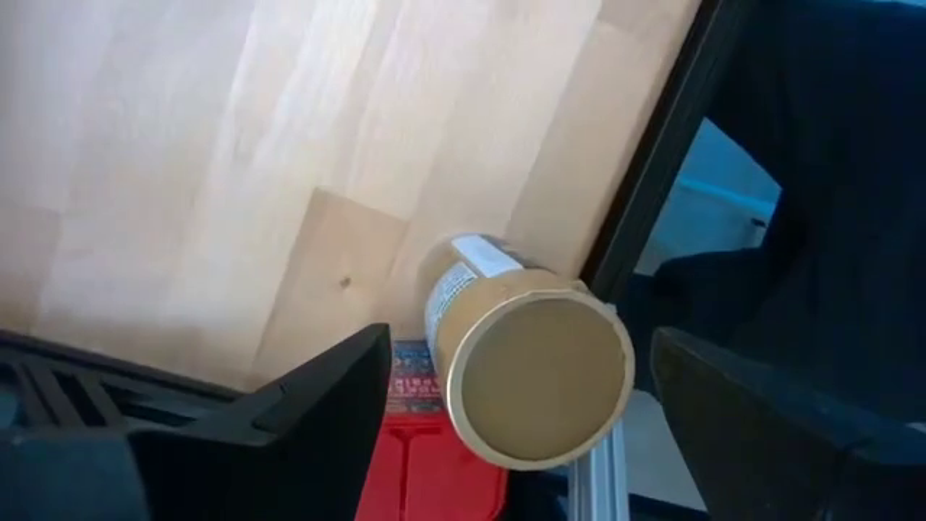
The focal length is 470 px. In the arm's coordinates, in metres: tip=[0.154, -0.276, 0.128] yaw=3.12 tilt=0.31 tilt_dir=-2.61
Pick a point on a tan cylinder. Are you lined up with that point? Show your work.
Tan cylinder: pixel (528, 340)
Spot straight below the gripper: (481, 318)
Offset right in the image ≈ 0.014 m
Offset up in the image ≈ -0.008 m
Image right, in the arm's axes = (cos(yaw), sin(yaw)) = (cos(3.12), sin(3.12)) = (-1.000, 0.022)
Image up, in the arm's axes = (-sin(yaw), cos(yaw)) = (-0.022, -1.000)
Move = offset right × image right + offset up × image up = 0.014 × (-1.000, 0.022) + (-0.008) × (-0.022, -1.000) = (-0.014, 0.008) m
New position = tip + move = (0.154, -0.276) + (-0.014, 0.008) = (0.140, -0.268) m
Distance to move = √((-0.014)² + 0.008²) = 0.016 m
Lined up (within 0.02 m)? 0.016 < 0.02, so yes
